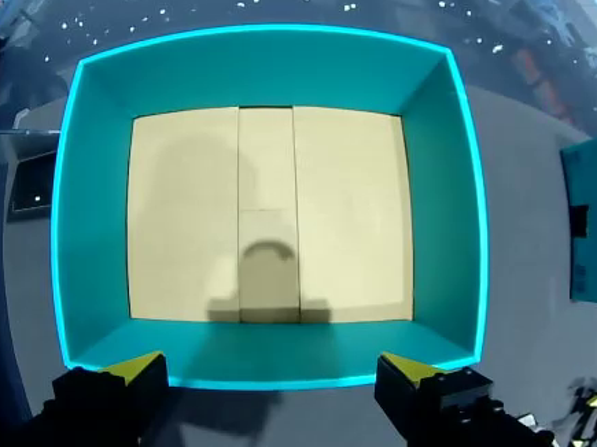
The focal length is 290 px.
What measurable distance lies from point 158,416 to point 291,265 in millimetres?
283

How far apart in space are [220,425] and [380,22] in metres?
0.65

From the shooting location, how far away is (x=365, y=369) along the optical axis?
203mm

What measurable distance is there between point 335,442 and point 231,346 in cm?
22.8

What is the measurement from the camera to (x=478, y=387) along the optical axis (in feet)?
0.19

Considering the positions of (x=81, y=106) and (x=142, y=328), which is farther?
(x=142, y=328)

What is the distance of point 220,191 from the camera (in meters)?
0.33

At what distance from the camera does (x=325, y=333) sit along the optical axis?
28.6 centimetres

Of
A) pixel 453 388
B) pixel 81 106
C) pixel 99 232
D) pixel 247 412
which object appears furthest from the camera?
pixel 247 412

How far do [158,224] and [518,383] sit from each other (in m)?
0.63

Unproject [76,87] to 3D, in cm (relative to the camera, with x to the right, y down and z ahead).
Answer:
(-20.8, -13.9, 19.5)

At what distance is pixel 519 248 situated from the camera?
1.191 ft

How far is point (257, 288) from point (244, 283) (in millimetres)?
15

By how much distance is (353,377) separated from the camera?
191 mm

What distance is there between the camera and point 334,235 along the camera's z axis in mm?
335

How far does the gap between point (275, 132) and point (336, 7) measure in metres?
0.26

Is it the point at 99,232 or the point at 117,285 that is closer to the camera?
the point at 99,232

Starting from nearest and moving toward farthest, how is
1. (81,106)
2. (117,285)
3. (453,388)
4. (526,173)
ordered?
(453,388) < (81,106) < (117,285) < (526,173)

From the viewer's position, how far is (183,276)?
1.040 ft

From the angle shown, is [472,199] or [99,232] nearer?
[472,199]

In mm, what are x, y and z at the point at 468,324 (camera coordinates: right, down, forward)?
(155, 86, 218)

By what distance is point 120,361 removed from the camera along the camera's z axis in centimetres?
19.1

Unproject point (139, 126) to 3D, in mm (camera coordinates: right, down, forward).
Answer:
(-206, -133, 327)
